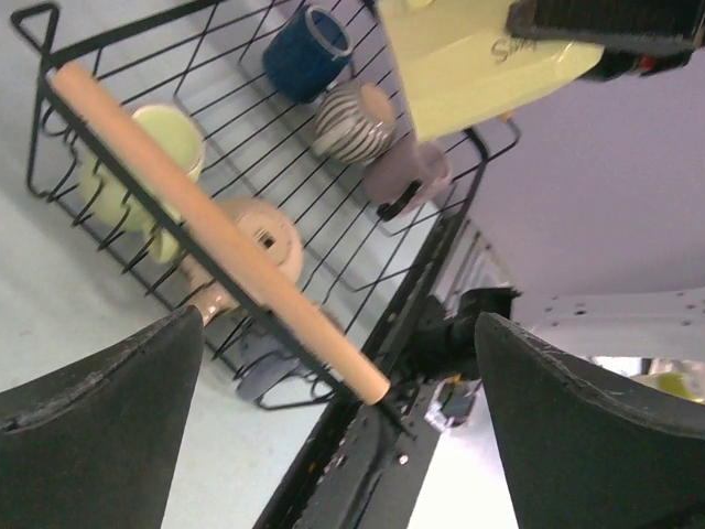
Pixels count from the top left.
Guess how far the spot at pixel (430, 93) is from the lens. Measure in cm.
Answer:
26
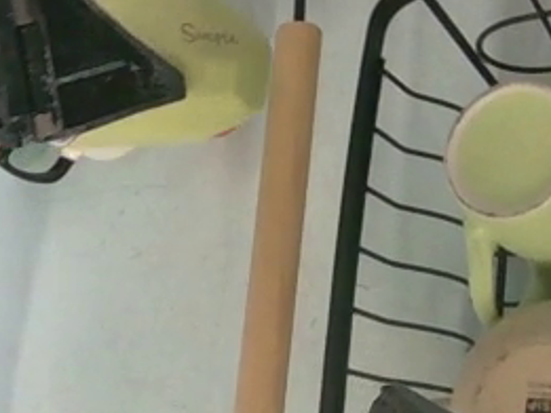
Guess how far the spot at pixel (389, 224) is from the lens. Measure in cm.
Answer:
55
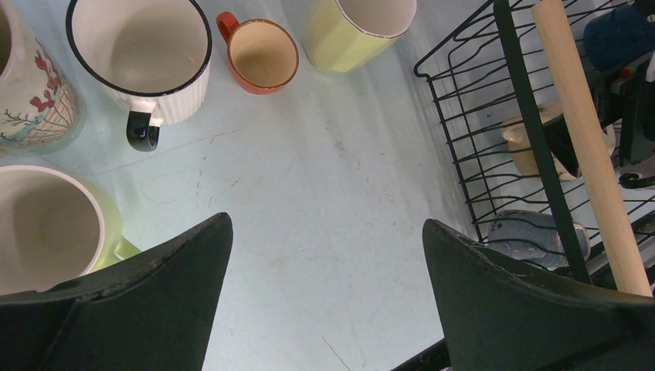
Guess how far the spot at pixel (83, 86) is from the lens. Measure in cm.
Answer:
29
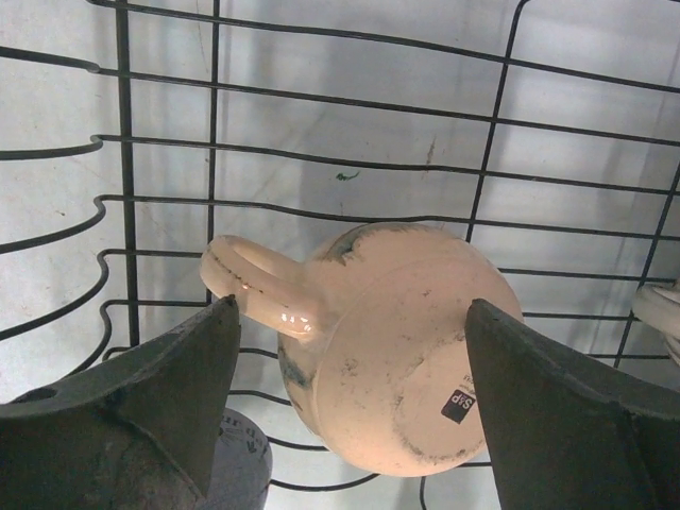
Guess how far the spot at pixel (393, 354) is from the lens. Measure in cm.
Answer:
15
